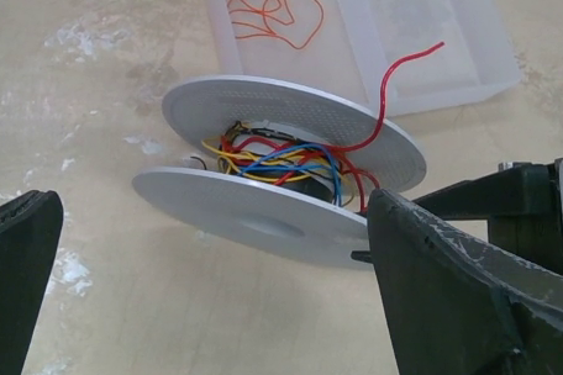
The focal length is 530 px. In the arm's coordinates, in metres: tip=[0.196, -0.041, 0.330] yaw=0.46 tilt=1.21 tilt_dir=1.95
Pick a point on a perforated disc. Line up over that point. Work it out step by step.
Perforated disc: pixel (280, 222)
Where the gripper would land: (145, 278)
Gap right in the picture ≈ 0.077 m
Gap up in the picture ≈ 0.027 m
Picture right, in the arm's axes = (cos(yaw), sin(yaw)) = (cos(0.46), sin(0.46)) = (0.896, 0.444)
Picture up, in the arm's axes = (-sin(yaw), cos(yaw)) = (-0.444, 0.896)
Move = gap right × picture right + gap up × picture up = 0.077 × (0.896, 0.444) + 0.027 × (-0.444, 0.896) = (0.057, 0.058) m
Target = tip + move = (0.196, -0.041) + (0.057, 0.058) = (0.253, 0.017) m
Length of the move = √(0.057² + 0.058²) = 0.081 m
Lined up before moving (within 0.02 m)? 0.081 ≥ 0.02, so no
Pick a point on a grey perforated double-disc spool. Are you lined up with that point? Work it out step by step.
Grey perforated double-disc spool: pixel (241, 210)
Where the gripper would land: (145, 278)
Gap right in the picture ≈ 0.050 m
Gap up in the picture ≈ 0.033 m
Picture right, in the arm's axes = (cos(yaw), sin(yaw)) = (cos(0.46), sin(0.46)) = (0.896, 0.444)
Picture up, in the arm's axes = (-sin(yaw), cos(yaw)) = (-0.444, 0.896)
Move = gap right × picture right + gap up × picture up = 0.050 × (0.896, 0.444) + 0.033 × (-0.444, 0.896) = (0.030, 0.052) m
Target = tip + move = (0.196, -0.041) + (0.030, 0.052) = (0.226, 0.011) m
Length of the move = √(0.030² + 0.052²) = 0.060 m
Lined up (within 0.02 m)? 0.060 ≥ 0.02, so no
